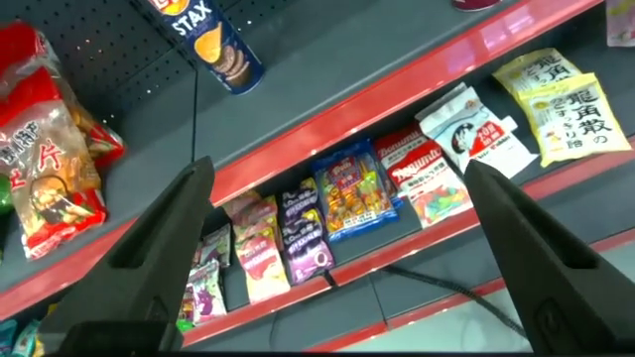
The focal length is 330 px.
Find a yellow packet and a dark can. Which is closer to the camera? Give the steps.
Yellow packet: at (576, 130), depth ≈ 62.0 cm
Dark can: at (194, 18), depth ≈ 39.2 cm
Comparison: 39.2 < 62.0
Closer: dark can
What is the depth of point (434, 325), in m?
1.033
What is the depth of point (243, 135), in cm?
42.3
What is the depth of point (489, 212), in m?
0.108
